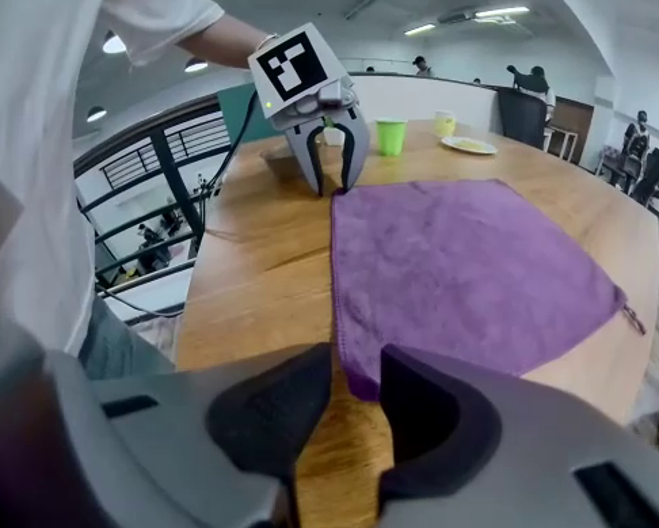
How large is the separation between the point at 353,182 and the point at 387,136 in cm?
20.1

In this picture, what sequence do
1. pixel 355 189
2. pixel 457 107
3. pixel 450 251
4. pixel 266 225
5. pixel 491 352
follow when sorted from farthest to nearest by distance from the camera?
pixel 457 107 > pixel 355 189 > pixel 266 225 > pixel 450 251 > pixel 491 352

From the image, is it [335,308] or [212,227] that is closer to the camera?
[335,308]

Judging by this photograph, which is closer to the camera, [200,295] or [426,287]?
[426,287]

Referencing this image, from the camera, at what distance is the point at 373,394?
0.109 meters

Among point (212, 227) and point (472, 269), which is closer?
point (472, 269)

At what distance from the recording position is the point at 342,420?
0.102 metres

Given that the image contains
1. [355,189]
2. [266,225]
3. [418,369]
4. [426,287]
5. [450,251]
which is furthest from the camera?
[355,189]

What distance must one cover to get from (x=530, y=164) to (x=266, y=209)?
0.606m

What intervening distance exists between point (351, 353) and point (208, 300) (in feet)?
0.449

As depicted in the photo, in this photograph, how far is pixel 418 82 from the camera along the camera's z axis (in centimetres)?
65.0

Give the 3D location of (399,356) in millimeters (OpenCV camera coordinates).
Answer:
(30, 42, 85)

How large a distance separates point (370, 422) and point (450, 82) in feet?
4.144

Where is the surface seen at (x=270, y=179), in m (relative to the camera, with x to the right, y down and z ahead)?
(-0.114, -0.156, 0.364)

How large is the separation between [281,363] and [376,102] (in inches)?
37.68

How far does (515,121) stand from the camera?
0.763 meters

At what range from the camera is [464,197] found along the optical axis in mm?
240

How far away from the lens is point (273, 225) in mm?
249

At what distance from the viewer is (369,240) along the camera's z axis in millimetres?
201

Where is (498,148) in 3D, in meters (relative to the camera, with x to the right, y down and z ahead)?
(0.478, -0.329, 0.409)

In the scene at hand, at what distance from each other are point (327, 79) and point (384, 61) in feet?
22.219

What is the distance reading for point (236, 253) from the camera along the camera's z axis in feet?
0.722

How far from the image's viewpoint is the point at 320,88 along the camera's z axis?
0.544ft
